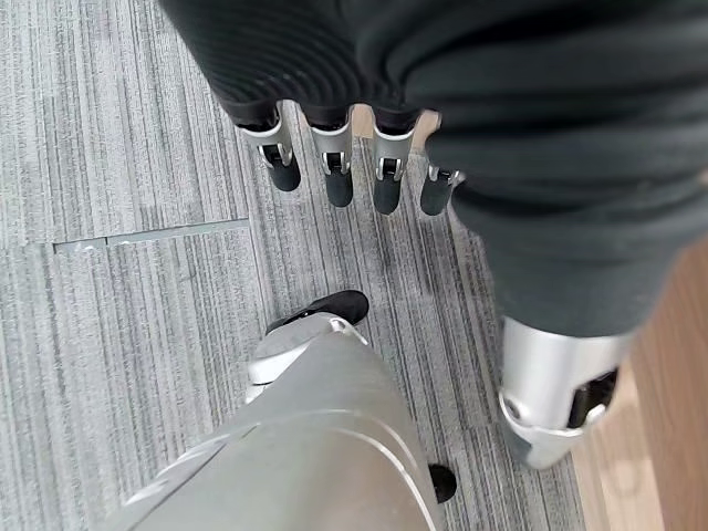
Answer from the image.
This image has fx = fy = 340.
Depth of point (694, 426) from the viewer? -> Approximately 59.1 centimeters.
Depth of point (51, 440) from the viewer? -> Approximately 51.0 centimeters.
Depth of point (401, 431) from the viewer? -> Approximately 14.2 centimeters.
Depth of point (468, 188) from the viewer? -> Approximately 6.4 centimeters.
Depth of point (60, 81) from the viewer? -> Approximately 56.5 centimeters.
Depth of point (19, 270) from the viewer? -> Approximately 52.8 centimeters.
